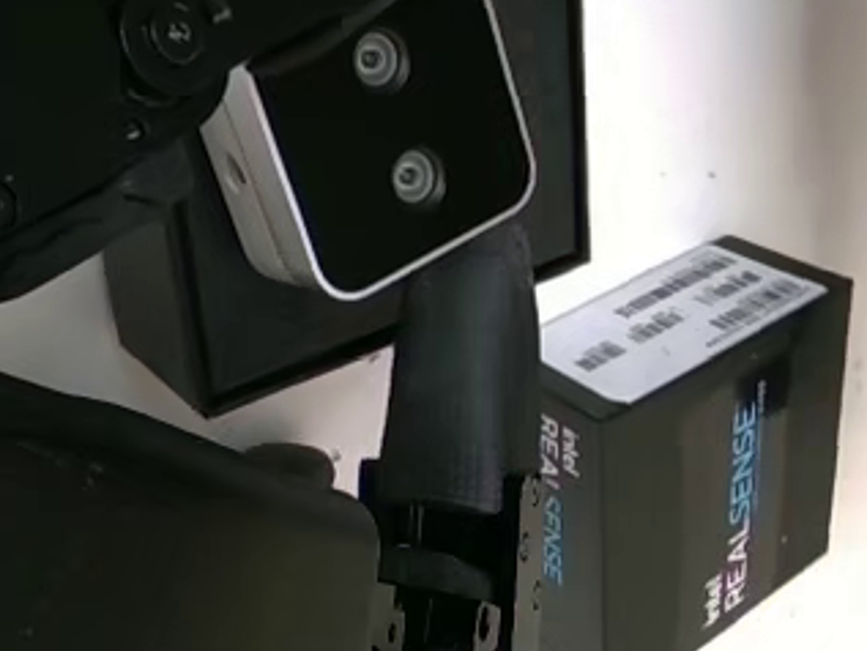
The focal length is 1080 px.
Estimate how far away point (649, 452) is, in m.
0.24
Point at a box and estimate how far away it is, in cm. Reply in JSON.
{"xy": [696, 384], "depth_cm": 24.3}
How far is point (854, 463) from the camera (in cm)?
36.0
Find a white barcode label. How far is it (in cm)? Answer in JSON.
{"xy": [646, 335], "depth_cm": 25.7}
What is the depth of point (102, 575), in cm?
7.0
